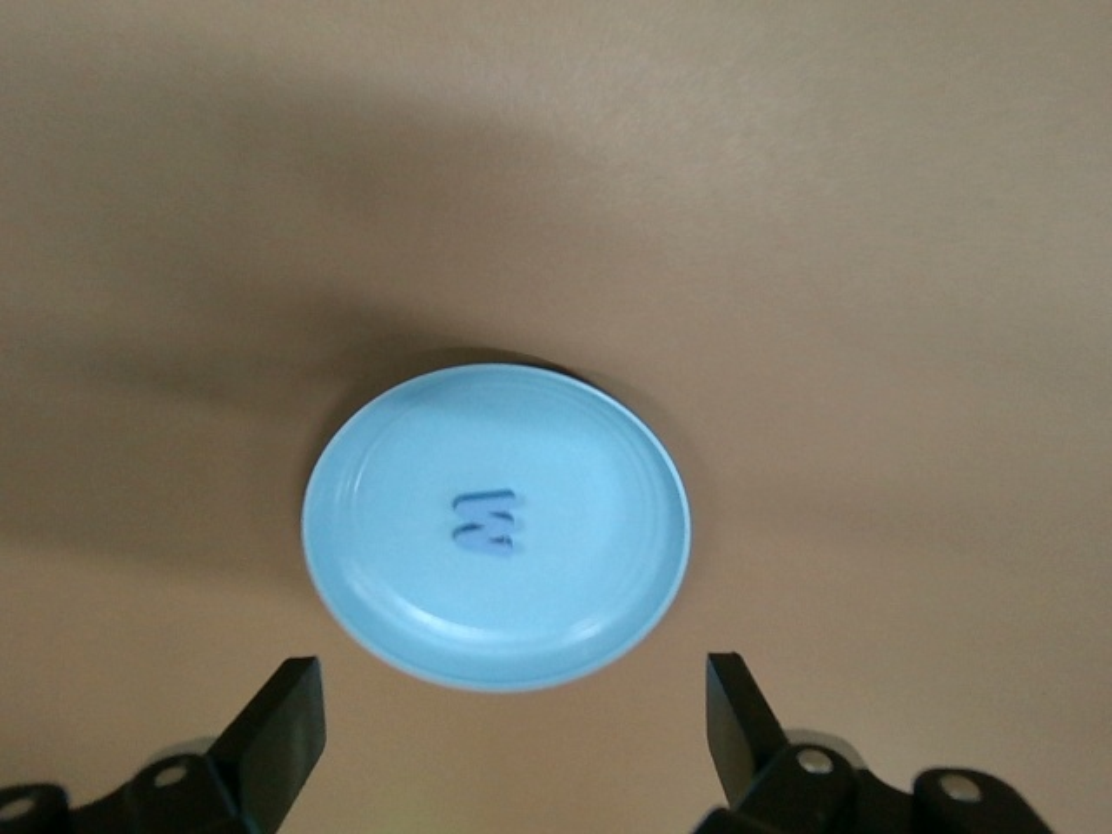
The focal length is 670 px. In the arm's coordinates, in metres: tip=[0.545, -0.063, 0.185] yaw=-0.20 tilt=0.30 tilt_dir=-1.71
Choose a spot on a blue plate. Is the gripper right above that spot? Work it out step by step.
Blue plate: pixel (496, 522)
Going straight down, the gripper lands at: (526, 392)
Offset right in the picture ≈ -0.018 m
Offset up in the picture ≈ -0.071 m
Picture right, in the arm's axes = (cos(yaw), sin(yaw)) = (cos(-0.20), sin(-0.20)) = (0.980, -0.199)
Picture up, in the arm's axes = (-sin(yaw), cos(yaw)) = (0.199, 0.980)
Move = offset right × picture right + offset up × picture up = -0.018 × (0.980, -0.199) + (-0.071) × (0.199, 0.980) = (-0.032, -0.066) m
Target = tip + move = (0.545, -0.063) + (-0.032, -0.066) = (0.513, -0.129) m
Length of the move = √((-0.032)² + (-0.066)²) = 0.073 m
Lined up (within 0.02 m)? 0.073 ≥ 0.02, so no
